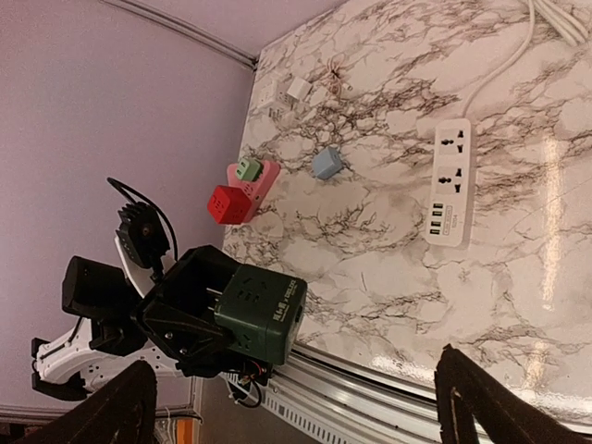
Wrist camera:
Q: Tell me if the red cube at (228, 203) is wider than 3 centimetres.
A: Yes
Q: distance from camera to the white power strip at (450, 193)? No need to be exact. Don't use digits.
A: Thirty-four centimetres
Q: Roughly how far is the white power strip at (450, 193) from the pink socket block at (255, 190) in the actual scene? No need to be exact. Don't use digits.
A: Forty centimetres
